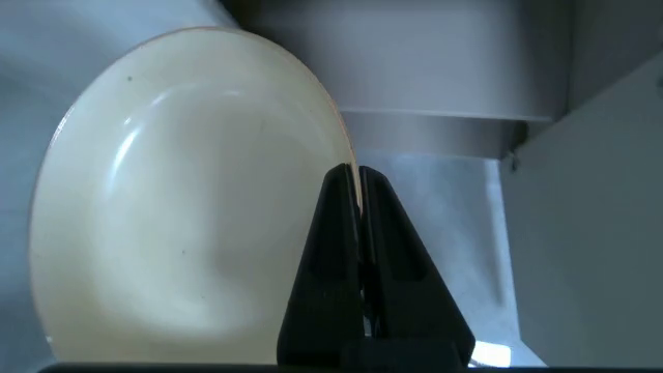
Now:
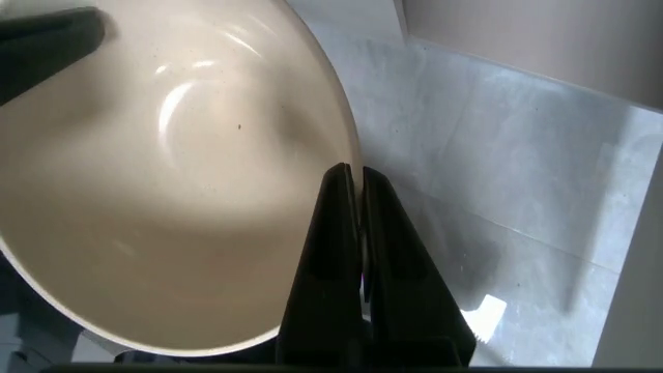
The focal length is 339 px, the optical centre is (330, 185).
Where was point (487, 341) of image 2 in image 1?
hidden
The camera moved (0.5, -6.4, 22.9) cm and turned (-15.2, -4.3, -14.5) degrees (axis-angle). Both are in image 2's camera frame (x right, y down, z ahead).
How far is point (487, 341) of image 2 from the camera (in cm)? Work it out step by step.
Same point in image 1: hidden, so can't triangulate
Depth by eye ≈ 70.0 cm
